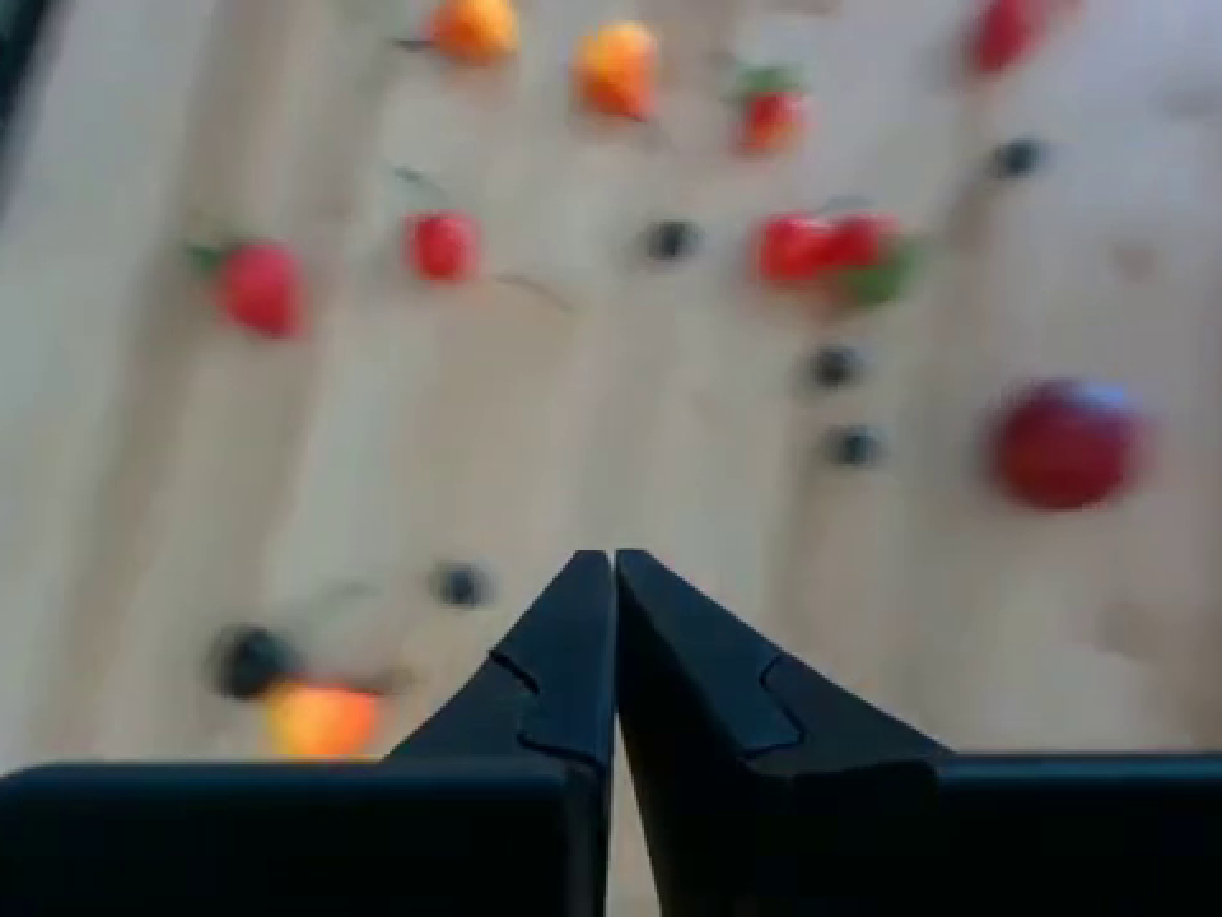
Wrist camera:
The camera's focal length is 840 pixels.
Operator: Would nudging the camera leftward bring the small dark blue berry at pixel (1019,156) closer to the middle of the view?
Robot: no
Operator: If the small dark blue berry at pixel (1019,156) and the round red fruit at pixel (441,230) were accidentally swapped, on which side of the round red fruit at pixel (441,230) would the small dark blue berry at pixel (1019,156) then be, right or left?
Robot: left
